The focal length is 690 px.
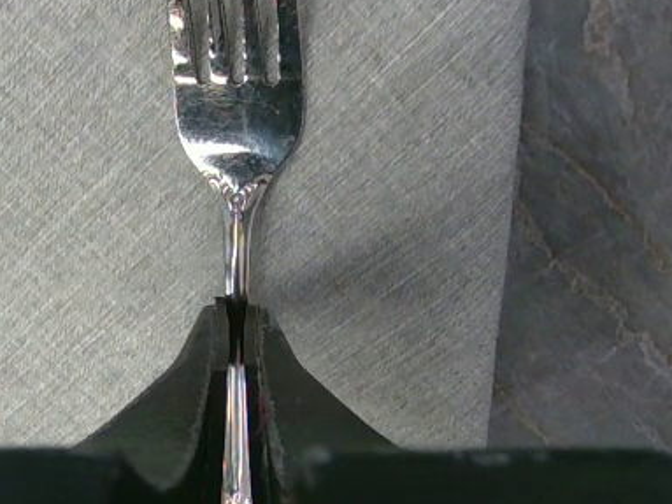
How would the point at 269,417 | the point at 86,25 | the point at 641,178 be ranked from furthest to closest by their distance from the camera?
the point at 641,178
the point at 86,25
the point at 269,417

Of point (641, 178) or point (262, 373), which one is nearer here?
point (262, 373)

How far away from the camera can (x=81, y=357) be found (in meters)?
0.156

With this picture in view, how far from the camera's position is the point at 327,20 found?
0.448 ft

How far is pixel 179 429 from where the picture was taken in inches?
3.30

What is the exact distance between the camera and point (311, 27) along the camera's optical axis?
137mm

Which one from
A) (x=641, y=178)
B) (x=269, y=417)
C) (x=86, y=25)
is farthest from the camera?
(x=641, y=178)

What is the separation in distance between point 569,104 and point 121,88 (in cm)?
9.4

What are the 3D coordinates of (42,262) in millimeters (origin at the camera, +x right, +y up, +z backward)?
(-66, -2, -149)

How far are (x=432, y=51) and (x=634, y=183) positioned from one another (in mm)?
54

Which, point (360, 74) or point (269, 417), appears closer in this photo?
point (269, 417)

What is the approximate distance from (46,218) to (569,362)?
12.4cm

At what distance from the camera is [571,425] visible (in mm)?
172

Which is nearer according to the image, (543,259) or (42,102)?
(42,102)

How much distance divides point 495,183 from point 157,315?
0.079m

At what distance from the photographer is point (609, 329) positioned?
6.50 inches

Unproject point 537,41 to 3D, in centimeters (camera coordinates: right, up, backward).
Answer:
(4.1, 4.3, -14.5)

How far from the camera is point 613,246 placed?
15.9 centimetres

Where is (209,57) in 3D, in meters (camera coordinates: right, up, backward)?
(-0.025, 0.039, -0.134)

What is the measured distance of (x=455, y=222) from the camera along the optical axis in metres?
0.149

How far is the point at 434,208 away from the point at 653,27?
57 mm

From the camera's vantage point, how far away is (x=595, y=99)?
0.490 ft
